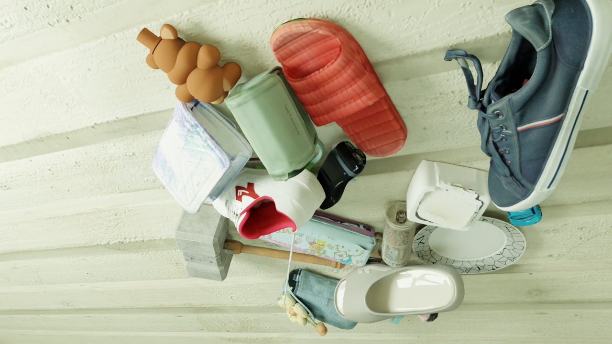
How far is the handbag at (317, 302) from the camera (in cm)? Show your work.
Edge pixels: (291, 270), (355, 325)
Real size ≈ 18.5 cm
Size in the image = √((355 − 291)² + (325 − 270)²) = 84 px
Focal length ≈ 440 px
Distance = focal length × real size / size in the image = 440 × 18.5 / 84 = 96.9 cm
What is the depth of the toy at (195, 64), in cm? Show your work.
Edge pixels: (140, 31), (227, 96)
Real size ≈ 13.9 cm
Size in the image = √((227 − 140)² + (96 − 31)²) = 109 px
Distance = focal length × real size / size in the image = 440 × 13.9 / 109 = 56.1 cm
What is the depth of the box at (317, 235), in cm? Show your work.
Edge pixels: (260, 236), (366, 263)
Real size ≈ 20.0 cm
Size in the image = √((366 − 260)² + (263 − 236)²) = 109 px
Distance = focal length × real size / size in the image = 440 × 20.0 / 109 = 80.7 cm
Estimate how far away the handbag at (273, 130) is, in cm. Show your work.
Edge pixels: (255, 76), (309, 169)
Real size ≈ 13.7 cm
Size in the image = √((309 − 255)² + (169 − 76)²) = 108 px
Distance = focal length × real size / size in the image = 440 × 13.7 / 108 = 55.8 cm
